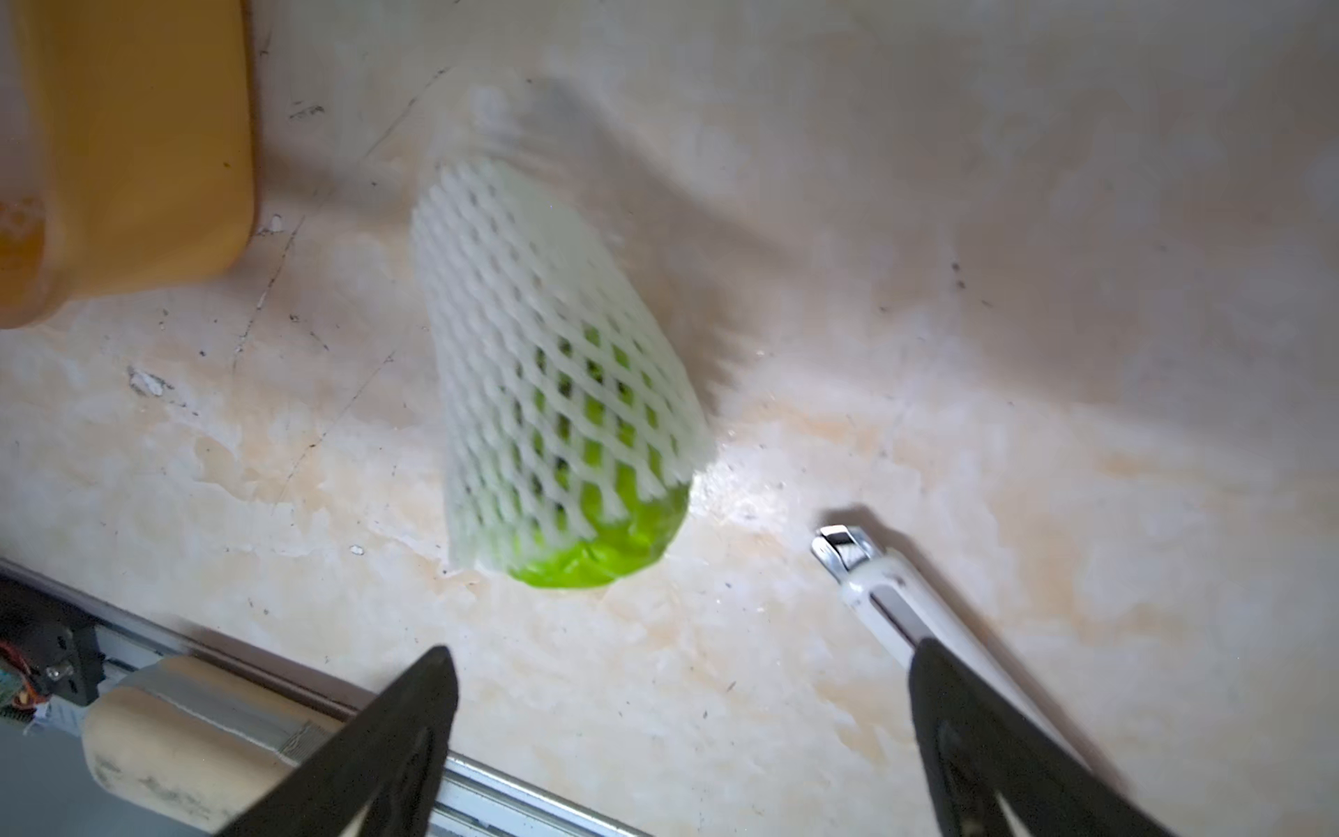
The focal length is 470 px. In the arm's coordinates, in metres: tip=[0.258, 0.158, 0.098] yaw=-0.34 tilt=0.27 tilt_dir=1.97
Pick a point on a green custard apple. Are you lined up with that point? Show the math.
Green custard apple: pixel (609, 559)
Where the gripper would land: (721, 485)
Offset right in the image ≈ -0.024 m
Offset up in the image ≈ 0.007 m, ignoring height (the point only appears below the landing spot because of the viewpoint)
Image right, in the arm's axes = (cos(yaw), sin(yaw)) = (cos(-0.34), sin(-0.34)) = (0.943, -0.333)
Image up, in the arm's axes = (-sin(yaw), cos(yaw)) = (0.333, 0.943)
Move = offset right × image right + offset up × image up = -0.024 × (0.943, -0.333) + 0.007 × (0.333, 0.943) = (-0.020, 0.015) m
Target = tip + move = (0.258, 0.158) + (-0.020, 0.015) = (0.238, 0.173) m
Length of the move = √((-0.020)² + 0.015²) = 0.025 m
Lined up (within 0.02 m)? 0.025 ≥ 0.02, so no
